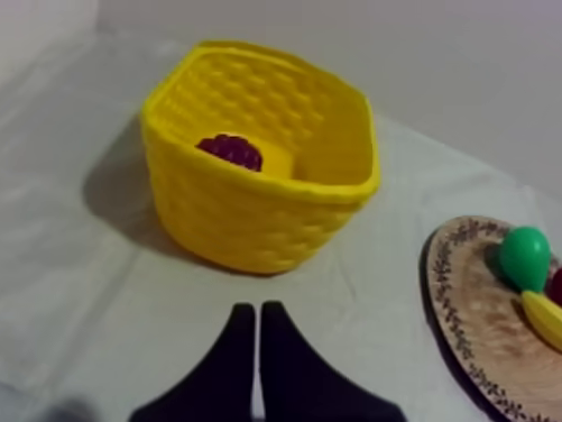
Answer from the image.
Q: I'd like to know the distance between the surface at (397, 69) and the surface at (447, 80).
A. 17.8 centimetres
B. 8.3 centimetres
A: B.
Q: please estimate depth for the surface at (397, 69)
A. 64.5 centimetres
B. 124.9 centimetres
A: A.
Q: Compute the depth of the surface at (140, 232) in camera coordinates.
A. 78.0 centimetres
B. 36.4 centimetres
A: B.
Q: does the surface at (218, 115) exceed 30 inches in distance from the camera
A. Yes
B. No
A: B.
